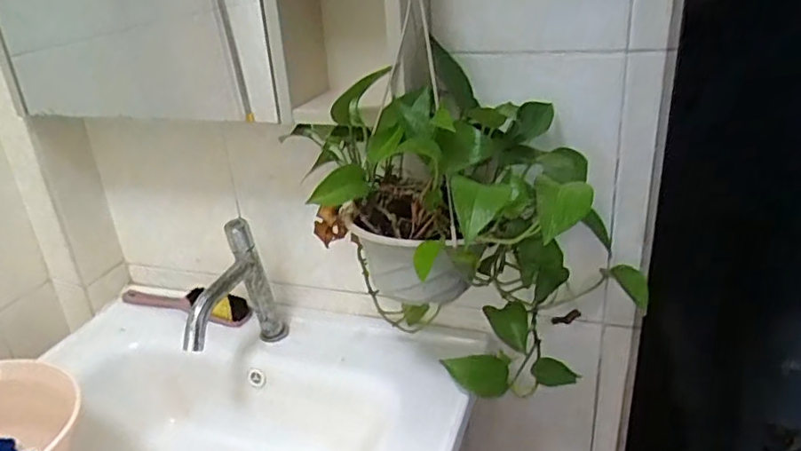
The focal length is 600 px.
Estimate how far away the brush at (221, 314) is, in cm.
94.9
